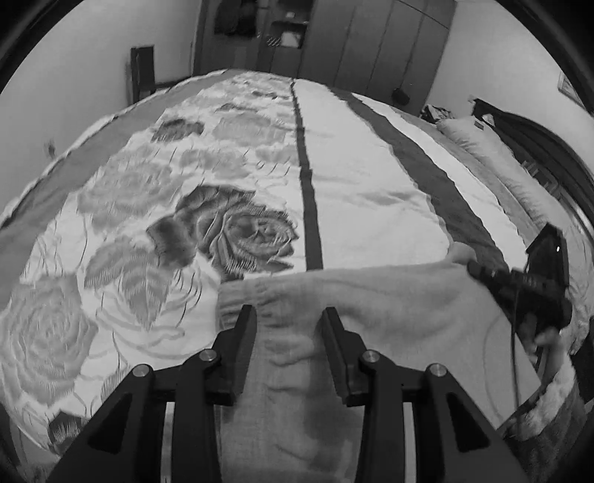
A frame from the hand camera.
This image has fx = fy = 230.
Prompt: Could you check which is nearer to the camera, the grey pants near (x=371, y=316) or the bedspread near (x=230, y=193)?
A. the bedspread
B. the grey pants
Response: B. the grey pants

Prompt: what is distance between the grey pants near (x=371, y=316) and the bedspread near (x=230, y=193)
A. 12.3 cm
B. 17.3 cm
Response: B. 17.3 cm

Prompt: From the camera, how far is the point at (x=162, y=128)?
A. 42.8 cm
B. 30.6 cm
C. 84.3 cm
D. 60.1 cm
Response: B. 30.6 cm

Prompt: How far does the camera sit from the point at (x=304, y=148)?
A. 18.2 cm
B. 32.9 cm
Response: B. 32.9 cm

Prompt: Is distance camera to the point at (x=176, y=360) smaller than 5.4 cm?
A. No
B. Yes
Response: A. No

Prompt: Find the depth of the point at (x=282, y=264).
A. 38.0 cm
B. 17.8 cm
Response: B. 17.8 cm

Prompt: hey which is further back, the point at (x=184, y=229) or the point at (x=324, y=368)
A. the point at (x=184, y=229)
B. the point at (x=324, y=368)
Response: A. the point at (x=184, y=229)

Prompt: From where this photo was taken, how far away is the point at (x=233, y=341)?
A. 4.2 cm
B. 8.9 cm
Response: B. 8.9 cm

